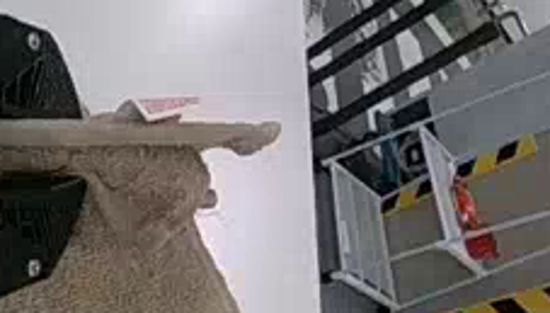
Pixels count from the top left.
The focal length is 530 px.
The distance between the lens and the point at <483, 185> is 2.21 m.
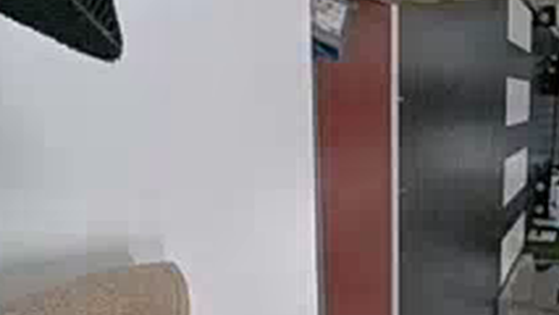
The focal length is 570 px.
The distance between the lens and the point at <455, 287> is 4.54 m.
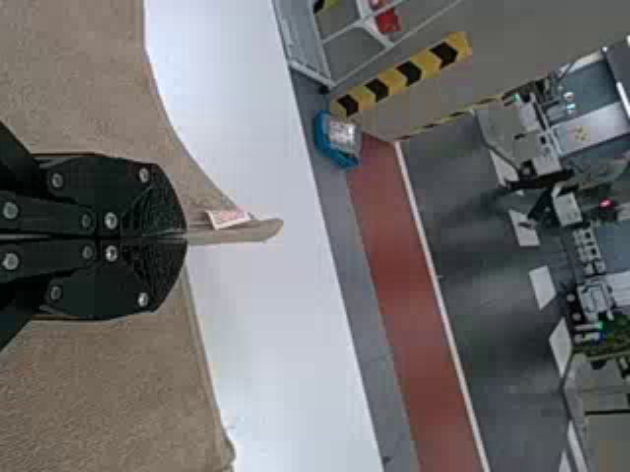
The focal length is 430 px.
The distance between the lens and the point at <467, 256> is 3.96 m.
